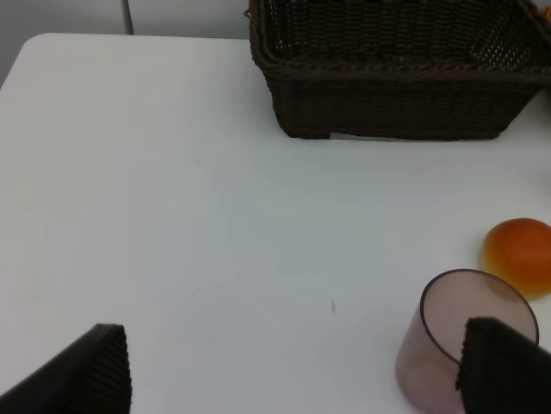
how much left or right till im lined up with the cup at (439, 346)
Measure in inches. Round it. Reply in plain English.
For the cup at (439, 346): 3 inches to the right.
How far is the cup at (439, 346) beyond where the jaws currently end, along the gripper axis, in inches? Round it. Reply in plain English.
Around 5 inches to go.
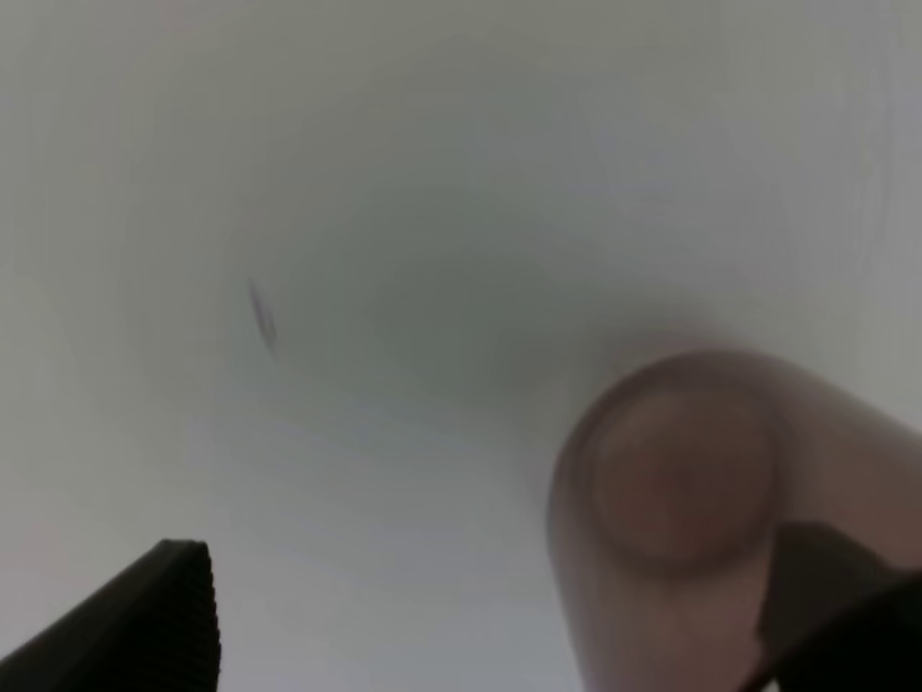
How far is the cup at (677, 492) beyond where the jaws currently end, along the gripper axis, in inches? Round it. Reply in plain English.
Around 2 inches to go.
